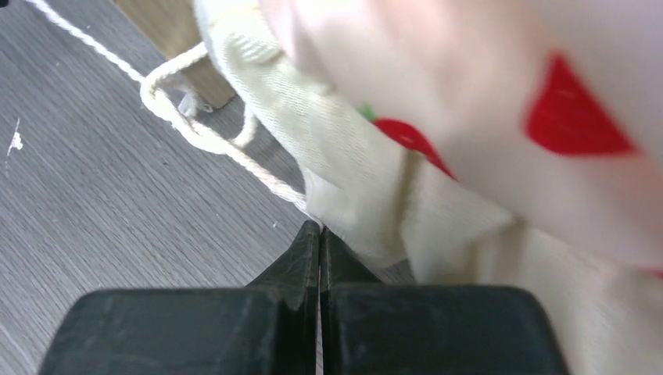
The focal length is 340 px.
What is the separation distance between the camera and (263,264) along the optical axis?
7.14 inches

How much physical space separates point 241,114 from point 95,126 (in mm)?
89

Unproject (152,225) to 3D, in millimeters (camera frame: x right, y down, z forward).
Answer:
(-98, 19, 188)

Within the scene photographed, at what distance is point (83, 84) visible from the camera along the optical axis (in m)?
0.20

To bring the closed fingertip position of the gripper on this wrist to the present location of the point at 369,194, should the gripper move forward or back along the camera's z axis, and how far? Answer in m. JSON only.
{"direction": "back", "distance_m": 0.084}

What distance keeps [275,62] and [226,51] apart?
11mm

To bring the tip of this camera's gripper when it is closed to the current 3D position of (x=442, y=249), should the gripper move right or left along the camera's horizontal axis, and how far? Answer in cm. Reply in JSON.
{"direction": "right", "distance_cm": 2.4}

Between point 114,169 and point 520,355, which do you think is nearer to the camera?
point 520,355

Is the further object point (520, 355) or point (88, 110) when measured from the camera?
point (88, 110)

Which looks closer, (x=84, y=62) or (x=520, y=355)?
(x=520, y=355)

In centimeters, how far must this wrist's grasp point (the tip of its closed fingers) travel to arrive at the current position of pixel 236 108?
9.5

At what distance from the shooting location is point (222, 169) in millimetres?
191

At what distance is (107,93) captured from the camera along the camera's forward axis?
0.666 ft

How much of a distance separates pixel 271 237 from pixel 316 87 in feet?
0.44

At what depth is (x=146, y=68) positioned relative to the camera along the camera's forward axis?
0.20 m

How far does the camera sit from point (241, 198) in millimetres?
188

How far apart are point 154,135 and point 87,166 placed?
43 millimetres

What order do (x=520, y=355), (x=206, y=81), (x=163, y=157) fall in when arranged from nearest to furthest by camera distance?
(x=520, y=355) → (x=206, y=81) → (x=163, y=157)

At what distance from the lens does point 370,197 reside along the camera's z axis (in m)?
0.07

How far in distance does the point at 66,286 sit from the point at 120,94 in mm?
114

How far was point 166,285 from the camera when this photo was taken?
0.620 ft

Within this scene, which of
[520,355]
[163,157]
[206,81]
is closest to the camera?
[520,355]

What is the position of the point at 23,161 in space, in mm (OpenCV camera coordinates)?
(-181, -18, 199)

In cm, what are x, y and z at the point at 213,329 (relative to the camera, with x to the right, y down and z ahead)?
(-1.1, 1.3, 3.2)

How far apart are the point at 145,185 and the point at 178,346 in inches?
7.31

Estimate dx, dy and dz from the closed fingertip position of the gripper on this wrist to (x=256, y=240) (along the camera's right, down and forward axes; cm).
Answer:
(-3.6, 0.8, 3.4)

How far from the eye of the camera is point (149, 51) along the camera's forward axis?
0.21 m
